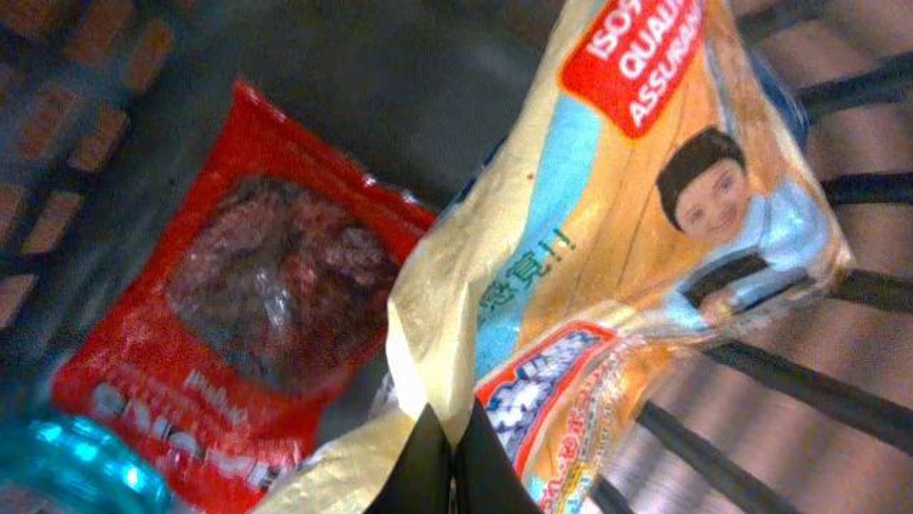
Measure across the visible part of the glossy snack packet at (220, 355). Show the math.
Real size ≈ 15.6 cm
Edge pixels: (152, 464), (344, 157)
Size in the image = √((344 − 152)² + (464 − 157)²) = 362 px
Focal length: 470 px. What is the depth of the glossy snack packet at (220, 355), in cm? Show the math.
Distance = focal length × real size / size in the image = 470 × 15.6 / 362 = 20.3 cm
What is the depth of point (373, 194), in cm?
20.4
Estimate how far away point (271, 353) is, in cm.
19.9
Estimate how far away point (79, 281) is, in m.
0.196
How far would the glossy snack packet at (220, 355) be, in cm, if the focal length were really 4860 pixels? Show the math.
Distance = focal length × real size / size in the image = 4860 × 15.6 / 362 = 209.4 cm
